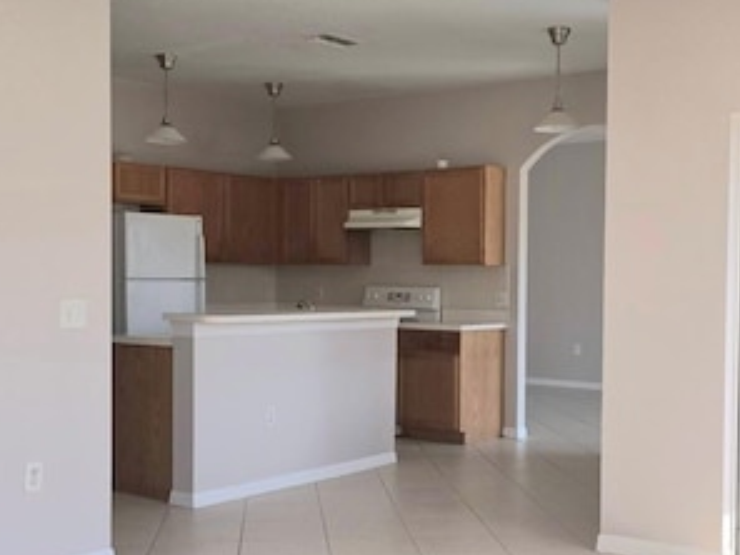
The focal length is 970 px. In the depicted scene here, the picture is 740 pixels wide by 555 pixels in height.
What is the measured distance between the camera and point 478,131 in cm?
792

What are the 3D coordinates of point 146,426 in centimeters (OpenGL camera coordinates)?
(-128, -86, -560)

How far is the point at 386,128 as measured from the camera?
27.9 feet

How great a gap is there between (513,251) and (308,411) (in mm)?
2516

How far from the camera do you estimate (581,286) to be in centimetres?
1070

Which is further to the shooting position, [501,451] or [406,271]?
[406,271]

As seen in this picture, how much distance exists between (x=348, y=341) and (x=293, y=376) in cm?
56

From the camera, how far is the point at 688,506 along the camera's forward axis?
167 inches

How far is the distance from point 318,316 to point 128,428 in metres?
1.30

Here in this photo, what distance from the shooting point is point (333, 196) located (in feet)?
28.1

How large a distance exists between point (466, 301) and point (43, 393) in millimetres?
4552

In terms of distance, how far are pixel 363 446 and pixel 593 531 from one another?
6.54 feet

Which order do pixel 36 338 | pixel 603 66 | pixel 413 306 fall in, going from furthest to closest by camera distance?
pixel 413 306, pixel 603 66, pixel 36 338

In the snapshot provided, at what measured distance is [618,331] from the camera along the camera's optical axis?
4.46m

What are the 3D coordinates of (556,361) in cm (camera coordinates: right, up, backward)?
(210, -95, -1087)

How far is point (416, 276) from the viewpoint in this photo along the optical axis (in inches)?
331

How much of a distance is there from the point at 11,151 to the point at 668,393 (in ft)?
9.75

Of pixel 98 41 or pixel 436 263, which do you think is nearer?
pixel 98 41

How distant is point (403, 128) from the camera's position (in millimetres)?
8398

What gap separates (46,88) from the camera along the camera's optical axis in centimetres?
407

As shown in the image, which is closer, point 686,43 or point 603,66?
point 686,43

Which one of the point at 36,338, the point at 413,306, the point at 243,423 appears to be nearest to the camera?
the point at 36,338

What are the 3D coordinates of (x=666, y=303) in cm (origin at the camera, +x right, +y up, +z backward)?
(133, -12, -431)
